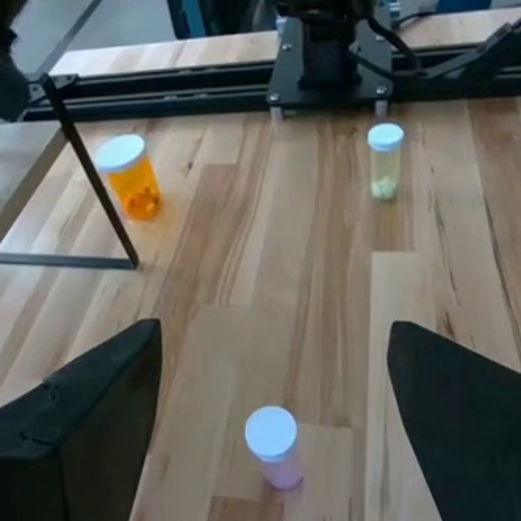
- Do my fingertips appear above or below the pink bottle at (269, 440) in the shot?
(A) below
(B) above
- (B)
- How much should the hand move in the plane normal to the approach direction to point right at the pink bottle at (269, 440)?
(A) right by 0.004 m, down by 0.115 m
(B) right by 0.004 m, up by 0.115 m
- (A)
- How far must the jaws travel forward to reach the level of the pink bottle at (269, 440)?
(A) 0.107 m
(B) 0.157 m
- (A)
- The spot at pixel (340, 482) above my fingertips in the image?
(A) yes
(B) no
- (B)
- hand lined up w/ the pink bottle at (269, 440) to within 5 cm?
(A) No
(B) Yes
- (A)
